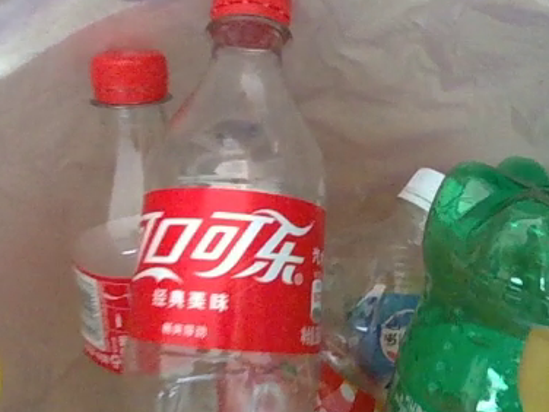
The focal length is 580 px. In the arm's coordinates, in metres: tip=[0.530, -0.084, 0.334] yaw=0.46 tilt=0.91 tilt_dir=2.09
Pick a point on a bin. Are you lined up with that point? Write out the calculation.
Bin: at (479, 22)
Where the gripper would land, going straight down: (281, 384)
Offset right in the picture ~ 0.068 m
Offset up in the picture ~ 0.109 m
Picture right, in the arm's axes = (cos(yaw), sin(yaw)) = (cos(0.46), sin(0.46)) = (0.896, 0.444)
Picture up, in the arm's axes = (-sin(yaw), cos(yaw)) = (-0.444, 0.896)
Move = offset right * picture right + offset up * picture up = 0.068 * (0.896, 0.444) + 0.109 * (-0.444, 0.896) = (0.013, 0.128) m
Target = tip + move = (0.530, -0.084) + (0.013, 0.128) = (0.543, 0.044) m
Length of the move = sqrt(0.013**2 + 0.128**2) = 0.129 m
Lined up (within 0.02 m)? 0.129 >= 0.02, so no
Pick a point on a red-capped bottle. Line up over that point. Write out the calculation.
Red-capped bottle: at (227, 288)
Where the gripper would land, going straight down: (281, 384)
Offset right in the picture ~ -0.014 m
Offset up in the picture ~ 0.025 m
Picture right, in the arm's axes = (cos(yaw), sin(yaw)) = (cos(0.46), sin(0.46)) = (0.896, 0.444)
Picture up, in the arm's axes = (-sin(yaw), cos(yaw)) = (-0.444, 0.896)
Move = offset right * picture right + offset up * picture up = -0.014 * (0.896, 0.444) + 0.025 * (-0.444, 0.896) = (-0.024, 0.016) m
Target = tip + move = (0.530, -0.084) + (-0.024, 0.016) = (0.506, -0.068) m
Length of the move = sqrt((-0.024)**2 + 0.016**2) = 0.029 m
Lined up before the move (within 0.02 m)? 0.029 >= 0.02, so no
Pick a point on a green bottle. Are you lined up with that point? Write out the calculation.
Green bottle: at (524, 252)
Where the gripper would land, going straight down: (281, 384)
Offset right in the picture ~ 0.067 m
Offset up in the picture ~ 0.031 m
Picture right, in the arm's axes = (cos(yaw), sin(yaw)) = (cos(0.46), sin(0.46)) = (0.896, 0.444)
Picture up, in the arm's axes = (-sin(yaw), cos(yaw)) = (-0.444, 0.896)
Move = offset right * picture right + offset up * picture up = 0.067 * (0.896, 0.444) + 0.031 * (-0.444, 0.896) = (0.046, 0.058) m
Target = tip + move = (0.530, -0.084) + (0.046, 0.058) = (0.576, -0.026) m
Length of the move = sqrt(0.046**2 + 0.058**2) = 0.074 m
Lined up (within 0.02 m)? 0.074 >= 0.02, so no
